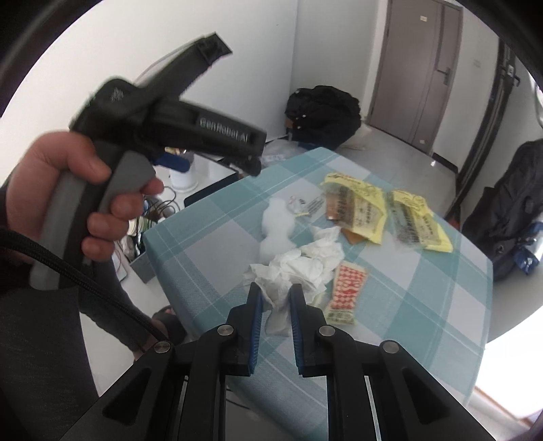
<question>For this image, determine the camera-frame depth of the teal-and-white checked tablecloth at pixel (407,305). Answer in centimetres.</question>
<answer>19 centimetres</answer>
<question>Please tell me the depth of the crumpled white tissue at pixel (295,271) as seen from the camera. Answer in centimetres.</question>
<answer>12 centimetres</answer>
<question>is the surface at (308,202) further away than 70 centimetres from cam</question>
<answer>No</answer>
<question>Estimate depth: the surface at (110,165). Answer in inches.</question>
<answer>4 inches</answer>
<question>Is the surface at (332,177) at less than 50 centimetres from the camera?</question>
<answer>Yes</answer>
